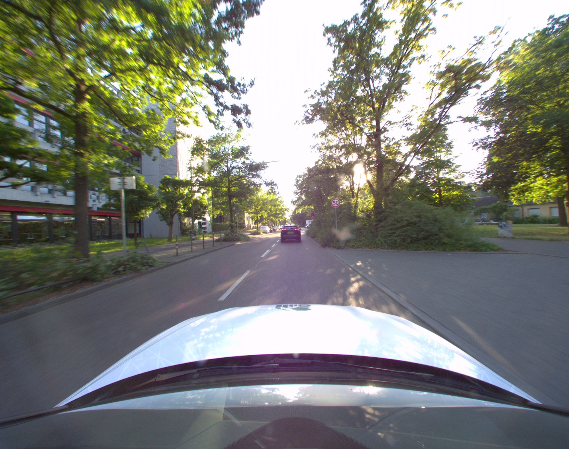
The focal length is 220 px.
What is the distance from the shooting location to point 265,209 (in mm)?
38091

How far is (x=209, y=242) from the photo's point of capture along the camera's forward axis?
1967 cm

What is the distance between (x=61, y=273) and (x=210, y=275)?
3.51 meters

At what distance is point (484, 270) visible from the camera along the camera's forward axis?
5729mm

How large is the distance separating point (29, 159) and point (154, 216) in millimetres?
21726

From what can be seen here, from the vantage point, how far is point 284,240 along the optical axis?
60.9 feet

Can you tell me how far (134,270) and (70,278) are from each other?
1702mm

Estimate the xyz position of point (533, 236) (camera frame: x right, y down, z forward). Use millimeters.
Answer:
(15370, 704, 12935)

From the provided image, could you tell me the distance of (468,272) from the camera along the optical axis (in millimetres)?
5679

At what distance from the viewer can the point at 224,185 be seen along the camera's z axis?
2201cm

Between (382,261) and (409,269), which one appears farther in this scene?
(382,261)

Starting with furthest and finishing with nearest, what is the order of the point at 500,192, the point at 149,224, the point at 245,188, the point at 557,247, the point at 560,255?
the point at 149,224
the point at 245,188
the point at 500,192
the point at 557,247
the point at 560,255

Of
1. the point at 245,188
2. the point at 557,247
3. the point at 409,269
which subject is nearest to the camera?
the point at 409,269

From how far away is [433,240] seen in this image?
9665 mm

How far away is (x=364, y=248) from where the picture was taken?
37.7ft

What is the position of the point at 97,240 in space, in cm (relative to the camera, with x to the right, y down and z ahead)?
(-2005, 173, 2379)

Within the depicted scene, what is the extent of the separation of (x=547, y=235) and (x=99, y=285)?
22482mm

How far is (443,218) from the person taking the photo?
10.1 metres

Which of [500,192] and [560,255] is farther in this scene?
[500,192]

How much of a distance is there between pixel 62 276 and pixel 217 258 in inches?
208

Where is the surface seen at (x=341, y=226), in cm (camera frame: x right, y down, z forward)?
(447, 16, 1685)

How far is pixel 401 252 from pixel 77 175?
12.6m

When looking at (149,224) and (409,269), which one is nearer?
(409,269)
